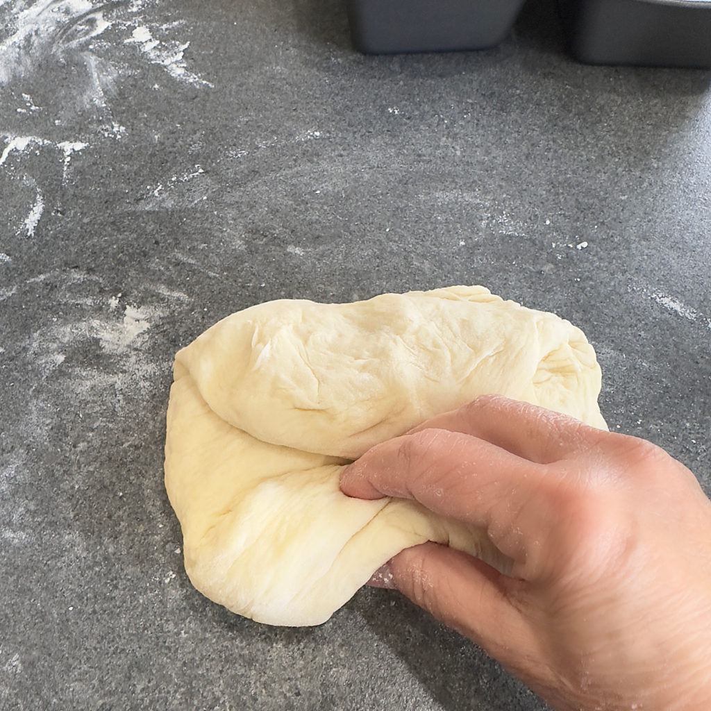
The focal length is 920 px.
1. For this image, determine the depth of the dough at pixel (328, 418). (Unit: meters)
0.369 m
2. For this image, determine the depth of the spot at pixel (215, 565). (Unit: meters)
0.367 m
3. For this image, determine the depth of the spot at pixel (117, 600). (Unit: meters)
0.405 m
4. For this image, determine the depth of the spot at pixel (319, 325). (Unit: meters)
0.390 m
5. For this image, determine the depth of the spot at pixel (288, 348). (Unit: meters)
0.376 m
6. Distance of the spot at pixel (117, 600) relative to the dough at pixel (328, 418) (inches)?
5.1 in
